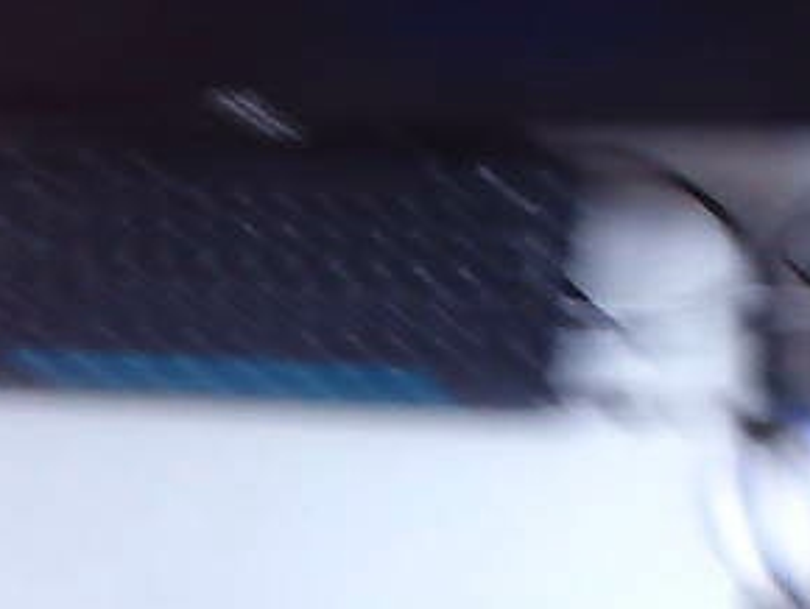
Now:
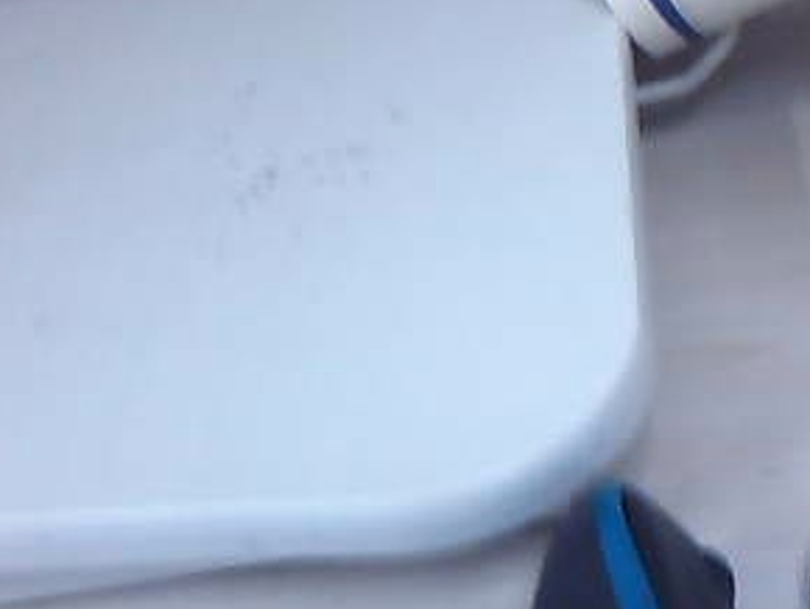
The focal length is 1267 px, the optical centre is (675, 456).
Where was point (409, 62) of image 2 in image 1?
[573, 584]
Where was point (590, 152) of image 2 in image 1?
out of view
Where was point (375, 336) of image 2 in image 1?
out of view
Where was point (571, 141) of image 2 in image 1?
out of view
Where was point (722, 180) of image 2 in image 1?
out of view
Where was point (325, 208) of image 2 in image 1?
out of view
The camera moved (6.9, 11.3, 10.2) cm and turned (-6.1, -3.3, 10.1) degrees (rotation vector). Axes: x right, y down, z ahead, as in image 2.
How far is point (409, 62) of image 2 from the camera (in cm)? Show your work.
Same point in image 1: (573, 584)
Lens distortion: small
Corrected for the turn = (573, 584) rotated by (6.1, 3.3, -10.1) degrees = (658, 459)
Parallax in y = 459 - 62 = 397 px
Pixels from centre = 459 - 456 = 3 px
Depth = (focal length · move down - pixels from centre · move ahead) / parallax = (1267 · 11.3 - 3 · 10.2) / 397 = (14317.1 - 30.6) / 397 = 14286.5 / 397 = 36.0 cm
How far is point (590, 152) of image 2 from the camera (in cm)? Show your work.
Same point in image 1: out of view, so can't triangulate
Depth ≈ 31.8 cm
